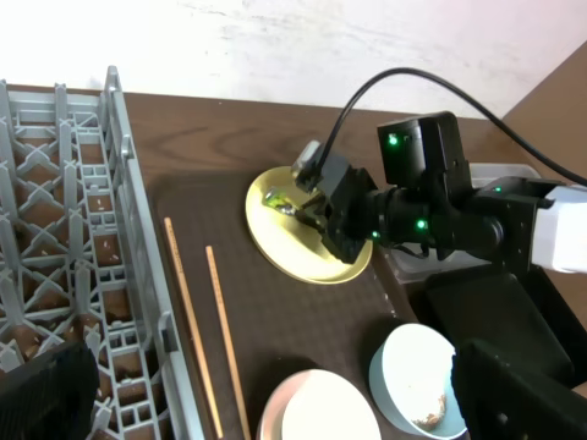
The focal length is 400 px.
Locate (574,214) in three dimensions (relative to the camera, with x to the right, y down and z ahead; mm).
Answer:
(202, -4, 297)

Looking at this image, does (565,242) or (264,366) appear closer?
(565,242)

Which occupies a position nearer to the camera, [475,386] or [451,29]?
[475,386]

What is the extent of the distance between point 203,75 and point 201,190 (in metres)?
0.193

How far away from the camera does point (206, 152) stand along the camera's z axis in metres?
0.553

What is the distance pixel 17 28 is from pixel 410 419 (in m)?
0.607

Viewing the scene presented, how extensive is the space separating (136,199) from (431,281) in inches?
16.65

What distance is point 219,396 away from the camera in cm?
37.5

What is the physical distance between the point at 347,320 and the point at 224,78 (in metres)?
0.396

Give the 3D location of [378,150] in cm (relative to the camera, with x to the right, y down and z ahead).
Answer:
(15.3, -12.5, 73.2)

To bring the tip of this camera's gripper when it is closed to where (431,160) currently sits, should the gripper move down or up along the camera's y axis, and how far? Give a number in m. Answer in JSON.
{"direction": "up", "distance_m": 0.087}

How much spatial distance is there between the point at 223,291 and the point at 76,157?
0.230 meters

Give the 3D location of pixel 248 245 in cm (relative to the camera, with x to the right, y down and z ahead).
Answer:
(-5.6, 3.1, 48.9)

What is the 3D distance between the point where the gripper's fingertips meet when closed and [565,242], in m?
0.297

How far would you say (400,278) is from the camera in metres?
0.560

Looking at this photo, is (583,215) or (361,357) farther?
(361,357)

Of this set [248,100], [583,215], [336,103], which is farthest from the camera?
[336,103]

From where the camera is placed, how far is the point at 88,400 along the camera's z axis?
3.55 inches

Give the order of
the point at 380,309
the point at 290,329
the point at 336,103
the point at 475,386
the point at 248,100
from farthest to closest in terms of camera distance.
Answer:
the point at 336,103, the point at 248,100, the point at 380,309, the point at 290,329, the point at 475,386

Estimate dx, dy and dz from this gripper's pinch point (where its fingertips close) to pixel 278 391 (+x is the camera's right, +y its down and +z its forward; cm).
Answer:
(-0.8, 12.4, 26.8)

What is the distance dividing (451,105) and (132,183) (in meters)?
0.762

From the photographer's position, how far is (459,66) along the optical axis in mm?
790

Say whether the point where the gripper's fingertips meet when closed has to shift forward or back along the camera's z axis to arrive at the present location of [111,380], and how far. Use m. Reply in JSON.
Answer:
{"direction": "forward", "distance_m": 0.237}

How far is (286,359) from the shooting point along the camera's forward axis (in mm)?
427

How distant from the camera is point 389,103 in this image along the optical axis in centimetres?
79.9

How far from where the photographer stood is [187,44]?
53.1cm

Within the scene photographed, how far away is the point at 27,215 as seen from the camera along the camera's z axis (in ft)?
1.257
